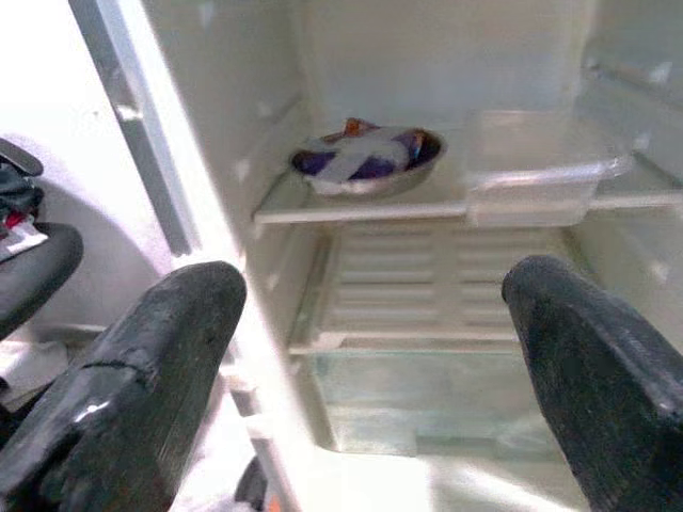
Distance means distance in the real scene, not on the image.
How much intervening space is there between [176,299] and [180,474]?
0.030 m

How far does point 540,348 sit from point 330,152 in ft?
1.193

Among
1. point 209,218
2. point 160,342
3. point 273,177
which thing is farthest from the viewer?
point 273,177

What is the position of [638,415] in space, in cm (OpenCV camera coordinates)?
(4.2, 2.3, 5.9)

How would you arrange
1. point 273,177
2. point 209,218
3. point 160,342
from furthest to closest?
point 273,177 > point 209,218 > point 160,342

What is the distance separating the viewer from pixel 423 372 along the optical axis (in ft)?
1.557

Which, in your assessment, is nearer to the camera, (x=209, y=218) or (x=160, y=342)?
(x=160, y=342)

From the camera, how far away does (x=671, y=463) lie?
0.055 metres

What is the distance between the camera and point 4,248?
760 millimetres

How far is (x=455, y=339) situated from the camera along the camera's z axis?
43.8cm

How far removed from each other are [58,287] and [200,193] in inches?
25.15

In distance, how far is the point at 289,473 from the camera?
486 mm

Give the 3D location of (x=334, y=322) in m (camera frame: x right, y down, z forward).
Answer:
(-0.006, 0.081, 0.480)

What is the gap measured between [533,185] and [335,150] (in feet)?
0.612

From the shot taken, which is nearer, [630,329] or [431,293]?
[630,329]

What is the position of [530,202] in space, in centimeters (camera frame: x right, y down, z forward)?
(15.4, -3.9, 34.1)

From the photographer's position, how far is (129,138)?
0.267 meters

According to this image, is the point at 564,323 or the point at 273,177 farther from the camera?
the point at 273,177

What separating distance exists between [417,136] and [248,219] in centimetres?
19.2

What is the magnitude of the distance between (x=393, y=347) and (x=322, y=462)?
23.8cm

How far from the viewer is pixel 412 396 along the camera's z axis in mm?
503

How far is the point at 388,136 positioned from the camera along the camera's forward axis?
0.439 metres

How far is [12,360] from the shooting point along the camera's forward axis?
44.41 inches
